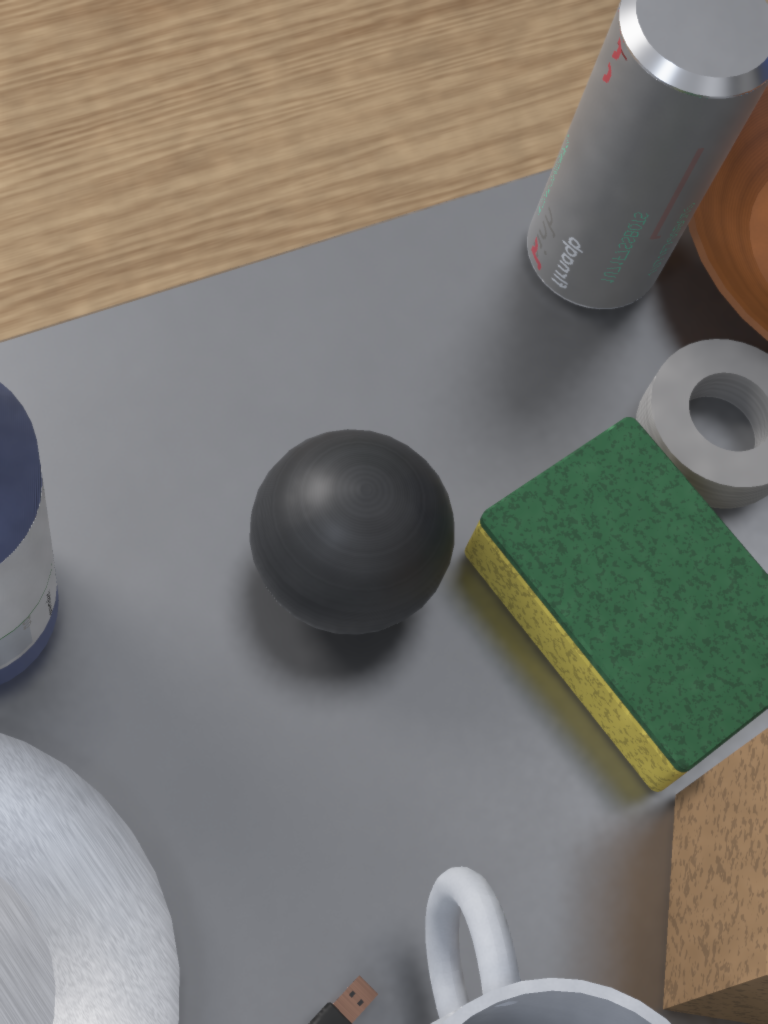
Ranking the ball at 352,531 and the spot at 674,241 by distance from the camera, which comes out farther?
the spot at 674,241
How far is the can at 646,144 from where the picture was taken?
about 0.49 meters
how far away is the sponge at 634,598 from the camera in this shot
about 0.51 meters
Can you tell me which is farther away, the spot at 372,872 or the spot at 750,208?
the spot at 750,208
What is the depth value of the spot at 548,185?
about 0.56 meters
Of the spot at 179,644 and the spot at 419,150, which has the smaller depth?
the spot at 179,644
Length of the straight line joining the spot at 750,208 and the can at 646,144?
about 0.13 meters
How much distance separates the camera from the spot at 664,173?
about 0.51 meters
